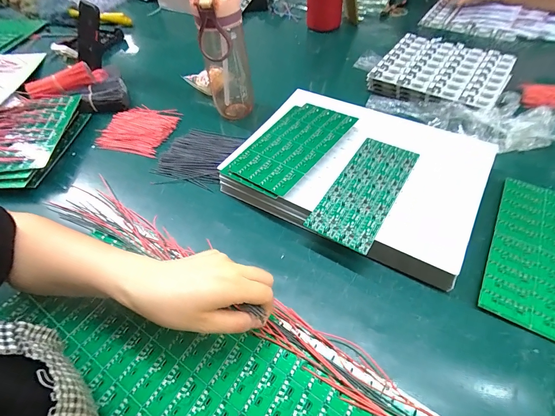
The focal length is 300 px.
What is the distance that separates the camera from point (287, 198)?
1.305 ft

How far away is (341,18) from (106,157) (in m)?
0.672

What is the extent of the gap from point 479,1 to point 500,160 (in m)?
0.494

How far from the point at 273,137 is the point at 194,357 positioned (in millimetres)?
310

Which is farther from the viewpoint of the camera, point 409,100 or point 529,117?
point 409,100

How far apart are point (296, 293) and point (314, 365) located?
7.9cm

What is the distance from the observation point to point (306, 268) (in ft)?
1.223

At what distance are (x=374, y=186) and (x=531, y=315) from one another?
21.1cm

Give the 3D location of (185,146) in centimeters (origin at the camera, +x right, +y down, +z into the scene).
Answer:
(-15.7, -10.5, 51.8)

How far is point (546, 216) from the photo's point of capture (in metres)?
0.384

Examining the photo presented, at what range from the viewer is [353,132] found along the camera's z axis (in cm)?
47.0

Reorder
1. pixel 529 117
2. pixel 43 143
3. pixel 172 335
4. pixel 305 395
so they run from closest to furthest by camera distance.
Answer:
pixel 305 395 → pixel 172 335 → pixel 529 117 → pixel 43 143

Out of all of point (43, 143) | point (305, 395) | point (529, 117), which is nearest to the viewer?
point (305, 395)

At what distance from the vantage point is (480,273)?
34.8 centimetres

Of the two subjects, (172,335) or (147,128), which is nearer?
(172,335)

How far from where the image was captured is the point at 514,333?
0.306 meters

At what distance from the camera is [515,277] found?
33.9 centimetres

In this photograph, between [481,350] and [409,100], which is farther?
[409,100]

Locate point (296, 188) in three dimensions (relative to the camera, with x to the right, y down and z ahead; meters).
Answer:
(0.025, -0.027, 0.409)

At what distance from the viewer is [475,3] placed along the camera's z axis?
0.713 metres

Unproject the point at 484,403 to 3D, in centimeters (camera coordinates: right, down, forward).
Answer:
(19.0, 18.0, 27.7)

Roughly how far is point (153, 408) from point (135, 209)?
0.261 meters

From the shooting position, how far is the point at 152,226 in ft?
1.378
